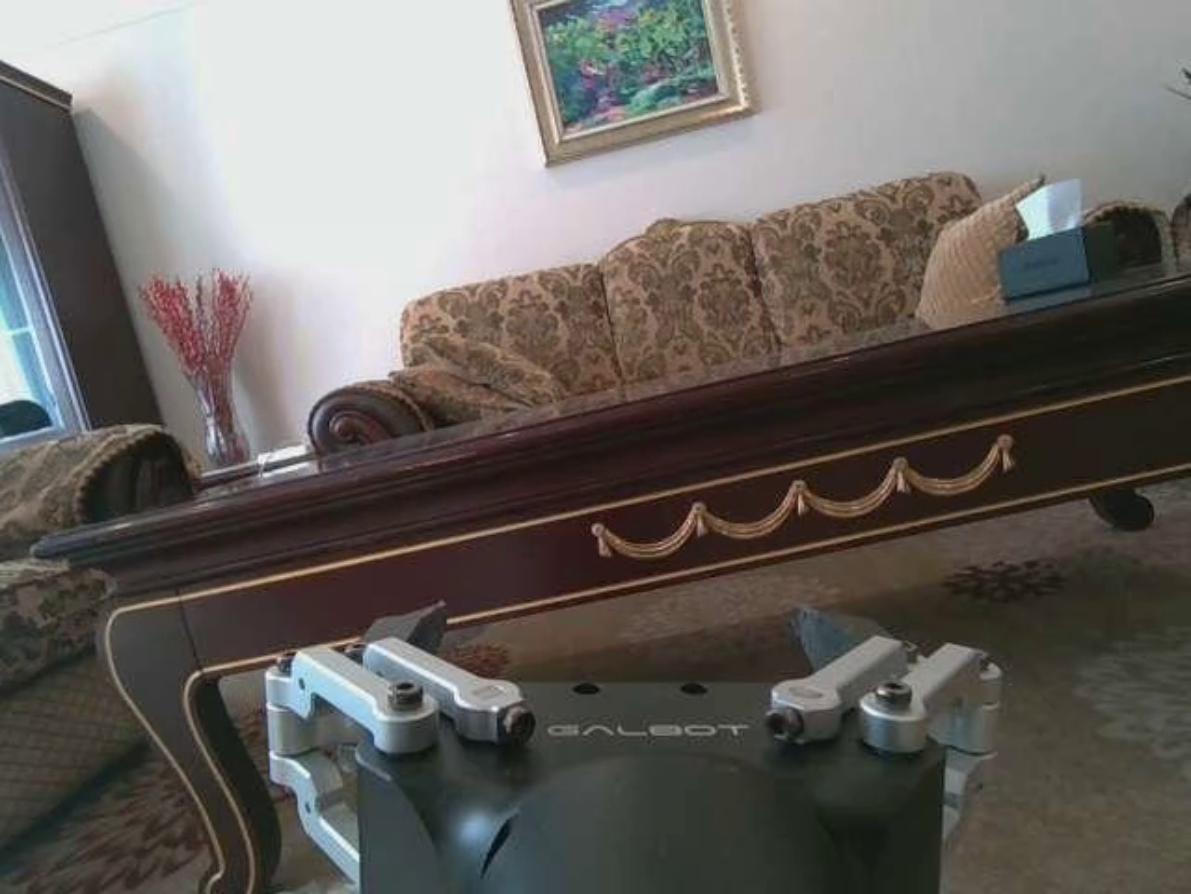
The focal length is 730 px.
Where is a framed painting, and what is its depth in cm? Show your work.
Position in the image: (622, 69)
Edges: (531, 82), (738, 36)
Apparent span = √((738 − 531)² + (82 − 36)²) = 212 px
Real span ≈ 77.7 cm
Distance = focal length × real span / apparent span = 730 × 77.7 / 212 = 267.6 cm
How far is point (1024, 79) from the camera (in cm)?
259.8
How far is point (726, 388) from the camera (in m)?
0.745
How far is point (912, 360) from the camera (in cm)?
73.2
